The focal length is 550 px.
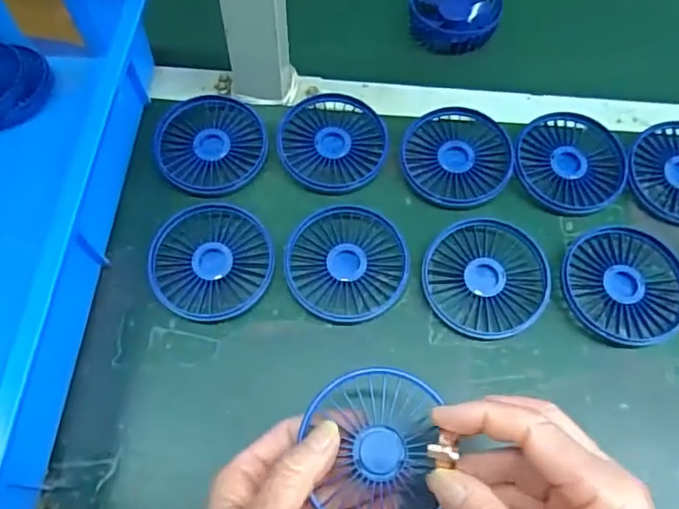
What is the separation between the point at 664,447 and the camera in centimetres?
35.6

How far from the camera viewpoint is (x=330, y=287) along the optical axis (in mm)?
392

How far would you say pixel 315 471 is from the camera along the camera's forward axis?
27.2cm

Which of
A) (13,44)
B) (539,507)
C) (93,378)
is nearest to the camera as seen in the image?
(539,507)

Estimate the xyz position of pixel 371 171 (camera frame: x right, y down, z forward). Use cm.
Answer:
(2.5, -6.6, 43.3)

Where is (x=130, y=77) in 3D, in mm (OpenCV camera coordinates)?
(-158, -133, 413)

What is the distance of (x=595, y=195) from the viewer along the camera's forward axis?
0.429 m

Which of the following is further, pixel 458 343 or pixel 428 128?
pixel 428 128

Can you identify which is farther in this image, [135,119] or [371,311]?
[135,119]

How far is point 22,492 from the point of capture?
11.95 inches

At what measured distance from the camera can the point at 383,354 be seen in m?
0.385

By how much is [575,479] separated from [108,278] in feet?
1.064

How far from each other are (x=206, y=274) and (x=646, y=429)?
31.6 cm

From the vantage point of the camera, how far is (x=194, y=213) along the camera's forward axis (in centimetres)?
40.6

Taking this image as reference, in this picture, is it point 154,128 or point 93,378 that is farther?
point 154,128

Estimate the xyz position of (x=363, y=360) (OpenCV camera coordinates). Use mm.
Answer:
(17, 74, 384)

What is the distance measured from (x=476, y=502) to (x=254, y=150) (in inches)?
12.02

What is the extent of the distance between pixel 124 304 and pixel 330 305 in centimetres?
14.7

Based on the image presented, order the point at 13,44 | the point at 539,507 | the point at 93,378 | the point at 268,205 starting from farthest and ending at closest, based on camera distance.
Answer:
the point at 13,44 > the point at 268,205 > the point at 93,378 > the point at 539,507

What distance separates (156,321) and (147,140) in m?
0.150

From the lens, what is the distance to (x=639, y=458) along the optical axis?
0.354 metres

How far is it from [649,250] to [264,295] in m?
0.282

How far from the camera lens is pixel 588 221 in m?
0.426
